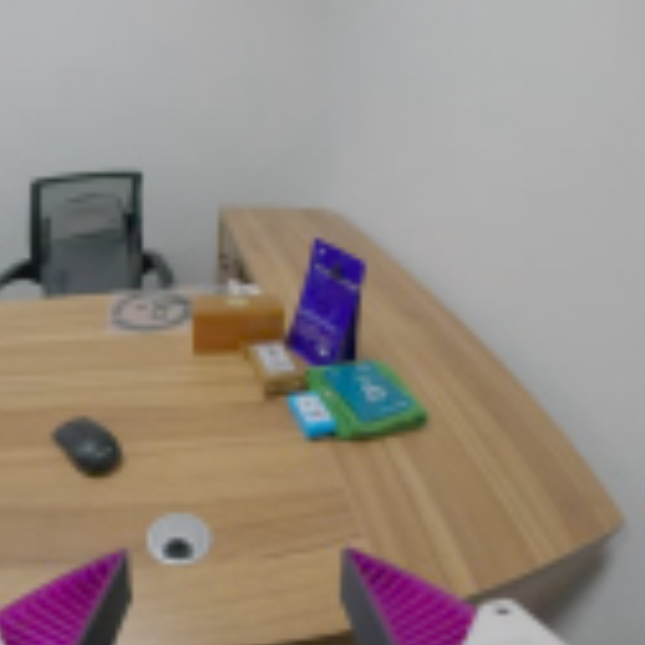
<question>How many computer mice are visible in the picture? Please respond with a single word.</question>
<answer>One</answer>
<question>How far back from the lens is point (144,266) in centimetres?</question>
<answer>145.0 cm.</answer>
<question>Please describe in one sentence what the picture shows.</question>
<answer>The picture shows a wooden desk holding a computer mouse and several colourful packages, with a mesh-backed chair behind it, plain pale walls, and the magenta-padded fingers of a gripper in the foreground.</answer>
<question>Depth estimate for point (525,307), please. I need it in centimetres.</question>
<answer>87.6 cm.</answer>
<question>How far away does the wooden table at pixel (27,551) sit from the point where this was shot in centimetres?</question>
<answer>34.1 cm.</answer>
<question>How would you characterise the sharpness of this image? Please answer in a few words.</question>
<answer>Blurry and low in resolution.</answer>
